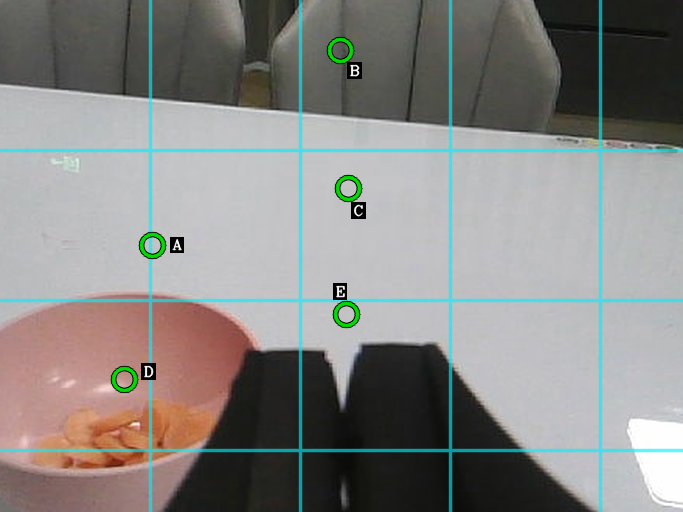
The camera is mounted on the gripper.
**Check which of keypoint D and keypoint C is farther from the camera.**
keypoint C

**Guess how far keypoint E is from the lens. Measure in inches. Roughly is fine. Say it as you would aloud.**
twenty-one inches

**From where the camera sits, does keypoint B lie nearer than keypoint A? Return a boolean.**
false

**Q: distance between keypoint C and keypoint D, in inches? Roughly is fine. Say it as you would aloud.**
fourteen inches

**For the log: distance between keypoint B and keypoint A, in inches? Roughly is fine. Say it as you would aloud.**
thirty-two inches

